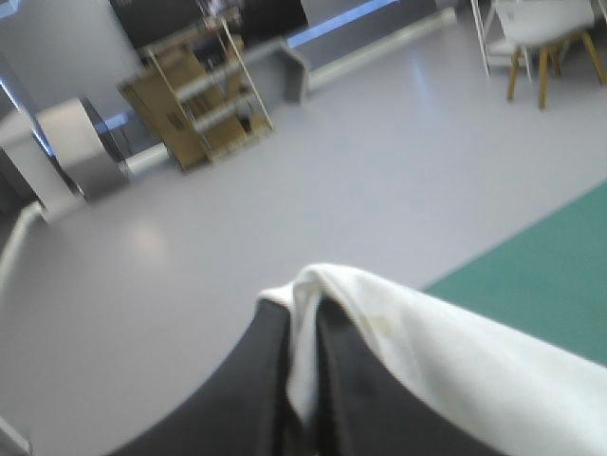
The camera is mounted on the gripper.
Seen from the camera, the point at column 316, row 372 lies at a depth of 10 centimetres.
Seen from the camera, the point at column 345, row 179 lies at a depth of 295 centimetres.
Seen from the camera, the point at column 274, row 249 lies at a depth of 255 centimetres.
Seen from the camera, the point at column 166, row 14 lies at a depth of 426 centimetres.
